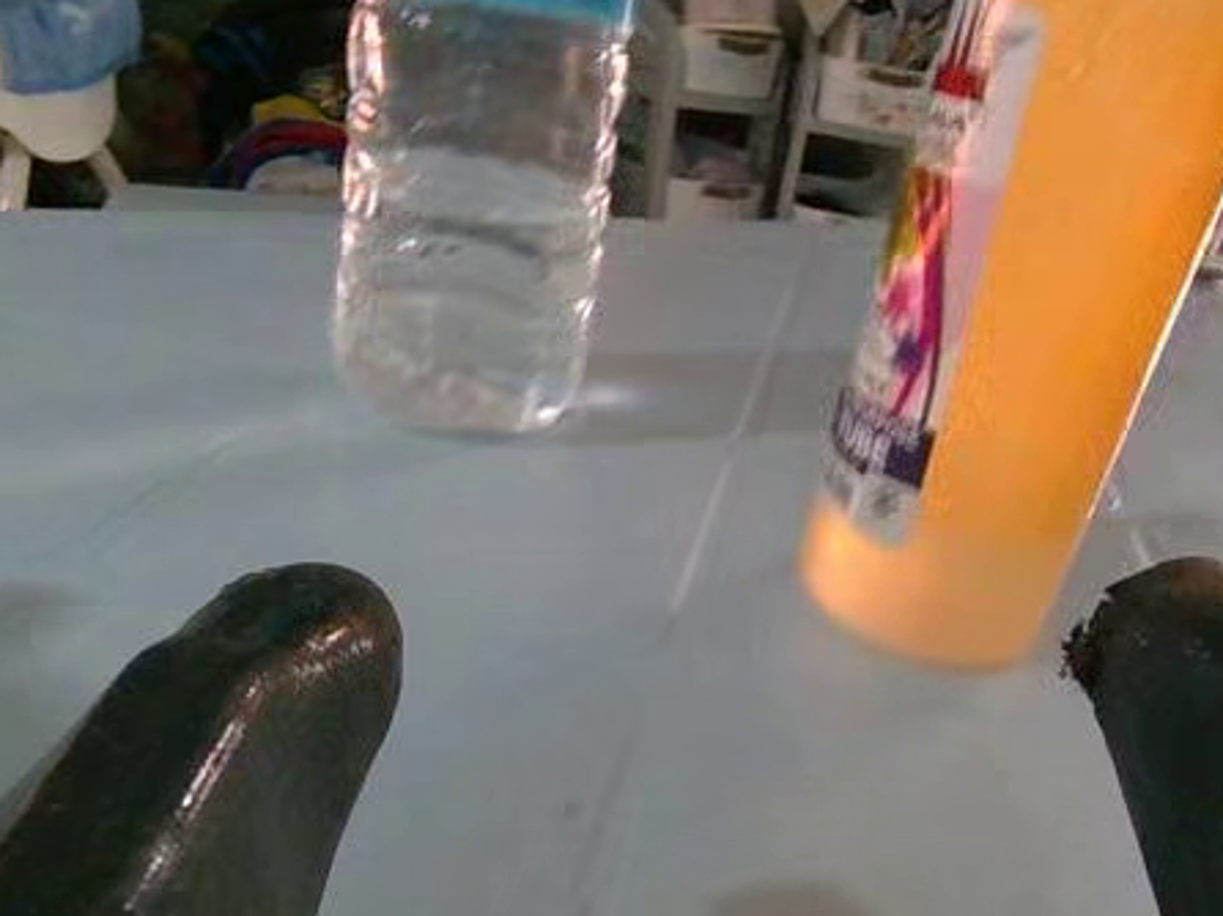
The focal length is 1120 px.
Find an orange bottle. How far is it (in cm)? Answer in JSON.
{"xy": [1057, 289], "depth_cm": 19.2}
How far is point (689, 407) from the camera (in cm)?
31.7
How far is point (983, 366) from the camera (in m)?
0.200
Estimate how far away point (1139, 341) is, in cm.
19.6
